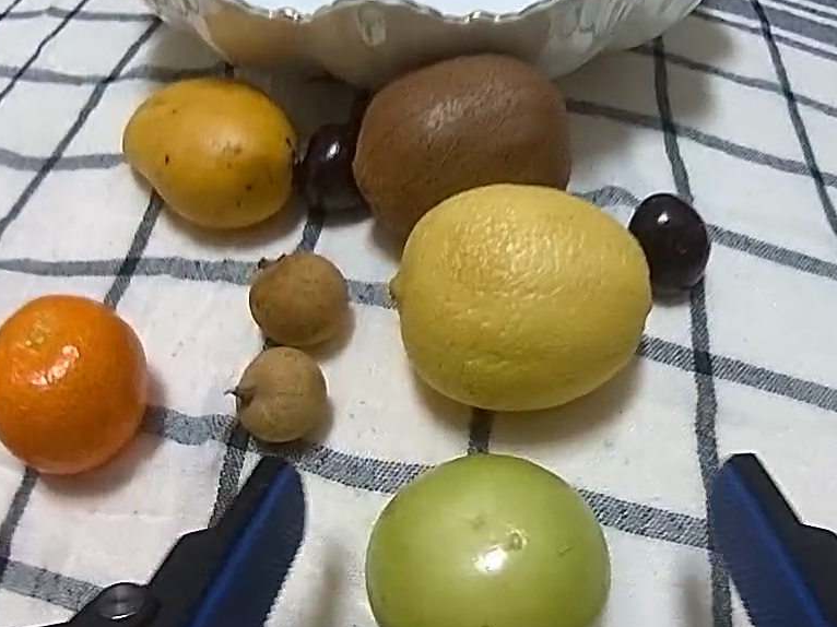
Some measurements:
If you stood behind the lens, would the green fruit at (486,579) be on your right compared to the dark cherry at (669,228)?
no
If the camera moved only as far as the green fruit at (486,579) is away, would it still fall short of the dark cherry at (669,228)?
yes
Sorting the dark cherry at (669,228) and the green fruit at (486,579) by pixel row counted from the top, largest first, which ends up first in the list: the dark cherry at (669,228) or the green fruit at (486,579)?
the green fruit
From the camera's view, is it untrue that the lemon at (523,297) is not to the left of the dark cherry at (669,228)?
yes
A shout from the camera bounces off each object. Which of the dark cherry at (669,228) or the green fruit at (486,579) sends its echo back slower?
the dark cherry
